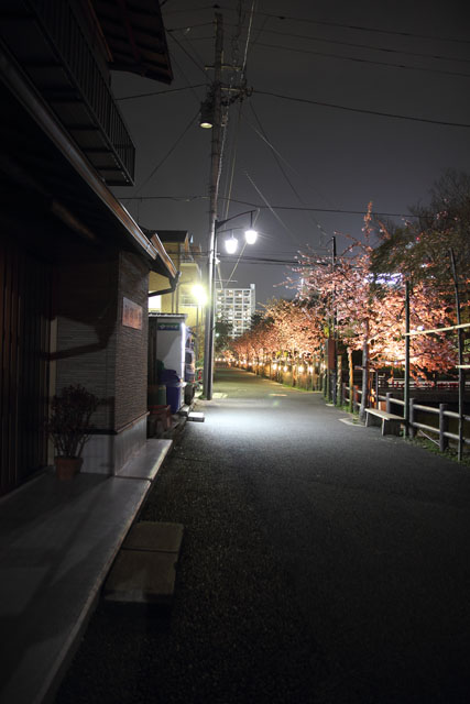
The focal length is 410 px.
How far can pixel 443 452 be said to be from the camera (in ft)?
29.0

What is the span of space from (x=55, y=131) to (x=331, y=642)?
394 centimetres

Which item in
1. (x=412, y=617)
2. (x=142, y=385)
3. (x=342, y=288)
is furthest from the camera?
(x=342, y=288)

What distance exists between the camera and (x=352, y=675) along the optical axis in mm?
2389

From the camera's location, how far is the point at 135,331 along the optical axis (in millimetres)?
7062

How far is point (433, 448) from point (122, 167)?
350 inches

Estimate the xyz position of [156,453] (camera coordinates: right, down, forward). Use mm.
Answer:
(-1351, 1760, 7168)

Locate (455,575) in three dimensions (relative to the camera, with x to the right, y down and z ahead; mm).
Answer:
(1897, 1930, 3572)

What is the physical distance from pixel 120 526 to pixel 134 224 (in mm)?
3556

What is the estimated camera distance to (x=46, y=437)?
574 centimetres

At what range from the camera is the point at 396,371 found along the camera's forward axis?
30.4 meters

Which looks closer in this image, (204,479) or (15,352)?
(15,352)

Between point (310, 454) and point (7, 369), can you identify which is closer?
point (7, 369)

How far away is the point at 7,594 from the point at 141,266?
5.47 meters

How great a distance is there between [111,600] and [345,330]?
48.1 feet

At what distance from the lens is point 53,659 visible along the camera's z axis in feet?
7.45

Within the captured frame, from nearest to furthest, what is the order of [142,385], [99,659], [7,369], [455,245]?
[99,659] → [7,369] → [142,385] → [455,245]

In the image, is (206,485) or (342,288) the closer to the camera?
(206,485)

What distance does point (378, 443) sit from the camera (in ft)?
32.8

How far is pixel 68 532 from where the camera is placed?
3.82m

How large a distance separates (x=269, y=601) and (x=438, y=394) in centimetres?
2384

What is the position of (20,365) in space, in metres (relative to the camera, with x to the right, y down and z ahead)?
(-2.55, 0.16, 4.93)

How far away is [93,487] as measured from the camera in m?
5.09
